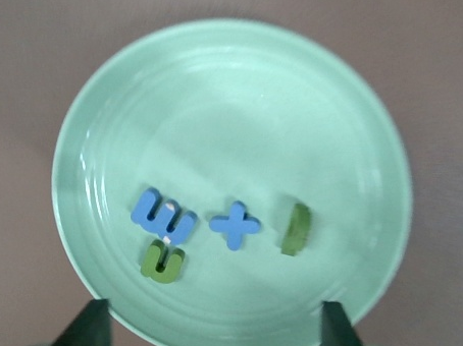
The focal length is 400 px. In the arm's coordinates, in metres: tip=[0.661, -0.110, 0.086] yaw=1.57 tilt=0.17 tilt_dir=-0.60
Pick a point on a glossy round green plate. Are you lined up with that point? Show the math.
Glossy round green plate: pixel (318, 81)
Where the gripper would land: (236, 247)
Error right in the picture ≈ 0.047 m
Error up in the picture ≈ 0.098 m
Picture right, in the arm's axes = (cos(yaw), sin(yaw)) = (cos(1.57), sin(1.57)) = (0.001, 1.000)
Picture up, in the arm's axes = (-sin(yaw), cos(yaw)) = (-1.000, 0.001)
Move = error right · picture right + error up · picture up = 0.047 · (0.001, 1.000) + 0.098 · (-1.000, 0.001) = (-0.098, 0.047) m
Target = tip + move = (0.661, -0.110) + (-0.098, 0.047) = (0.563, -0.063) m
Distance to move = √((-0.098)² + 0.047²) = 0.109 m
Lined up (within 0.02 m)? 0.109 ≥ 0.02, so no
